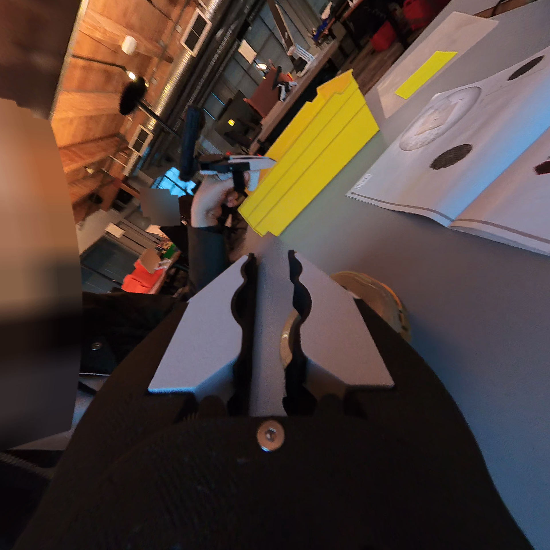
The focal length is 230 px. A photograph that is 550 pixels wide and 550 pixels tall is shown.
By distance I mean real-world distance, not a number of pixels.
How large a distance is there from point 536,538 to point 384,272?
16.8cm

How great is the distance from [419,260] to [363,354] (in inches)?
6.42

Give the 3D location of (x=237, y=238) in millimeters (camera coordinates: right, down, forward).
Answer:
(-639, -620, 3886)

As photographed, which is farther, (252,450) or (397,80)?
(397,80)

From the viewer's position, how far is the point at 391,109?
409mm

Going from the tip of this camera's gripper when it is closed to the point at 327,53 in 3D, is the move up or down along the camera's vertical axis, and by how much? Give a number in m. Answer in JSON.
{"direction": "up", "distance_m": 1.205}

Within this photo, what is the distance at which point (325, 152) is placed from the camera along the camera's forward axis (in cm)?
40.5

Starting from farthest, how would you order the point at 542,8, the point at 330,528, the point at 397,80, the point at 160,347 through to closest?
the point at 397,80
the point at 542,8
the point at 160,347
the point at 330,528

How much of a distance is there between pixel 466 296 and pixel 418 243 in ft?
0.222

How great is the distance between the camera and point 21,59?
7.593 feet

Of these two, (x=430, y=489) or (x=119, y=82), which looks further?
(x=119, y=82)

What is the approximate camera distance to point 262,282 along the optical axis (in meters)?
0.423

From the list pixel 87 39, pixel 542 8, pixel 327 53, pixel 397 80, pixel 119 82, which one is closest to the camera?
pixel 542 8

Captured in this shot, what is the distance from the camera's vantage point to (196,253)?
48.4 cm

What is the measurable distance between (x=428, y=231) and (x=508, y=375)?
128 mm

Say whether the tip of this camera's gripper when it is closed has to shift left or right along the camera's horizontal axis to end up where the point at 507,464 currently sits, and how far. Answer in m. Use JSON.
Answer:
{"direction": "right", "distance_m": 0.108}

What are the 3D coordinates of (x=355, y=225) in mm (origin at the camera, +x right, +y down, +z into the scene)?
(105, -64, 301)

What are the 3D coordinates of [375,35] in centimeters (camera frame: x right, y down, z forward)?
(142.1, -337.1, 324.6)

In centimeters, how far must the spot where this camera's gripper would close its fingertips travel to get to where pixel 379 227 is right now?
16.7

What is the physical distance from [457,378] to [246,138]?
2.151m

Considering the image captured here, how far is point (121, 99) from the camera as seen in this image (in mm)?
2249

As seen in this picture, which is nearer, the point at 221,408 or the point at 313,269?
the point at 221,408

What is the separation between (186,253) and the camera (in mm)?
2696

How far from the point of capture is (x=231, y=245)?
382.1 centimetres

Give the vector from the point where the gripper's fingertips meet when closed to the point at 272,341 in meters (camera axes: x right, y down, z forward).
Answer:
(-0.002, 0.099, 0.145)

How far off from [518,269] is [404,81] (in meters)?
0.474

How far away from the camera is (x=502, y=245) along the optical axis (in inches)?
6.18
